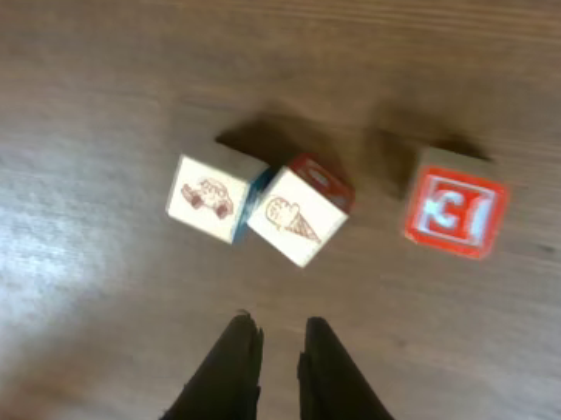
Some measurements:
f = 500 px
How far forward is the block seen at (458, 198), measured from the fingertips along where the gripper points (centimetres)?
Looks like 8.5 cm.
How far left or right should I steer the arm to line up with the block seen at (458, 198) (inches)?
Maybe 2.5 in right.
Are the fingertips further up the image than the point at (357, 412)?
Yes.
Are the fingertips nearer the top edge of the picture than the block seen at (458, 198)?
No.
